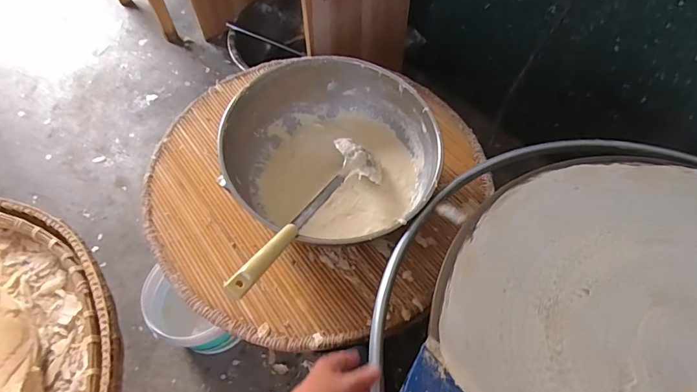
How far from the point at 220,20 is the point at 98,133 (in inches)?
24.35

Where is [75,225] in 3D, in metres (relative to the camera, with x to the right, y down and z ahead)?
(-0.831, 0.091, 1.251)

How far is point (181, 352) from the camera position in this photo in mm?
1030

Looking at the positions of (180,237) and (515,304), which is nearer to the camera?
(515,304)

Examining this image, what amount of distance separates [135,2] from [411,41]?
115.3 centimetres

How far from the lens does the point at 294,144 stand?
30.52 inches

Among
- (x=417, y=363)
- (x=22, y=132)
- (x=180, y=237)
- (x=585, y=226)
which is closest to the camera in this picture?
(x=417, y=363)

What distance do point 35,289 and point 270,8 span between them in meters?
1.209

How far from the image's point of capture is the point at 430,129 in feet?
2.310

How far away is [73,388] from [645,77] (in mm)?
1291

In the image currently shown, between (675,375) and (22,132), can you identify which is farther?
(22,132)

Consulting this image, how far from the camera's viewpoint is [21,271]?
740 mm

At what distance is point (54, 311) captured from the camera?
2.292ft

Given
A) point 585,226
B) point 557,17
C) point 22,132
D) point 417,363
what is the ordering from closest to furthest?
point 417,363 < point 585,226 < point 557,17 < point 22,132

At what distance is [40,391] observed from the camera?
24.36 inches

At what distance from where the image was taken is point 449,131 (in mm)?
828

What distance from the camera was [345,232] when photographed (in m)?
0.679

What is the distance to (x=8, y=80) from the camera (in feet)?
4.801

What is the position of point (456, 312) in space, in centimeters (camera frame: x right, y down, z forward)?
(12.9, 14.0, 50.1)

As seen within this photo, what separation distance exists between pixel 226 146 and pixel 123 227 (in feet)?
2.433

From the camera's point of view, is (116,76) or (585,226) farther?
(116,76)

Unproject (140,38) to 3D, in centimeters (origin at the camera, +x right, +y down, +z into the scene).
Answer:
(-81.6, -61.7, 161.8)

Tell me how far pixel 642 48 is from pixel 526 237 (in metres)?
0.693
